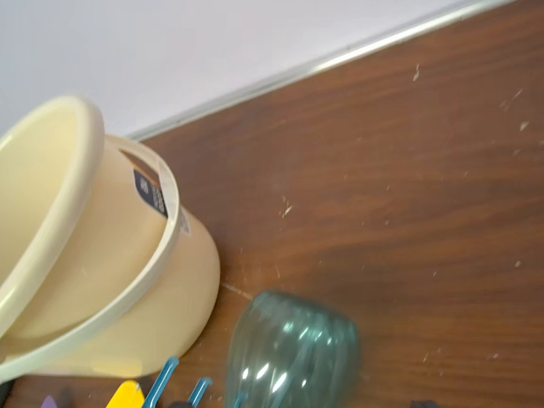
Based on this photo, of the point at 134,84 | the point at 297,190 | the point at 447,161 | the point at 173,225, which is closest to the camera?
the point at 173,225

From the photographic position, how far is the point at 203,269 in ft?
1.047

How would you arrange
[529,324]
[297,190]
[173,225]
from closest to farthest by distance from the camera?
[529,324], [173,225], [297,190]

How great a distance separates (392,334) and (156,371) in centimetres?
24.8

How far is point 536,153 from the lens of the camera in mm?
257

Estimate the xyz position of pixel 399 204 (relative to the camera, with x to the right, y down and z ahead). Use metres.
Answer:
(0.119, 0.002, 0.293)

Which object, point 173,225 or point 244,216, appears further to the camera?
point 244,216

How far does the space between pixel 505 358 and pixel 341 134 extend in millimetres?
261

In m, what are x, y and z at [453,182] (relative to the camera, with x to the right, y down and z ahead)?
(0.162, -0.017, 0.279)

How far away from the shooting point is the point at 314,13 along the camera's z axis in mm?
411

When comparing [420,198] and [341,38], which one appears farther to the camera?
[341,38]

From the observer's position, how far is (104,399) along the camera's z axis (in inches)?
13.90

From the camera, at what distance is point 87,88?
0.554m

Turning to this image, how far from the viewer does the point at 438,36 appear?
0.382 m

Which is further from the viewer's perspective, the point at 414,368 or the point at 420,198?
the point at 420,198

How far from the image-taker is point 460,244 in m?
0.249

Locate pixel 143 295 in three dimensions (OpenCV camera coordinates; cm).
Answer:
(-9.9, 6.8, 24.8)

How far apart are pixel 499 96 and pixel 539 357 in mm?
222

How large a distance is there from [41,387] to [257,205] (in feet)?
1.209

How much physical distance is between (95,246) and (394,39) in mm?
399

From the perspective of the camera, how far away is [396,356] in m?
0.228

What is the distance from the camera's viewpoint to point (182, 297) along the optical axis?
0.296m

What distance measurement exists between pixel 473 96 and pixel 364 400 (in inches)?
11.21
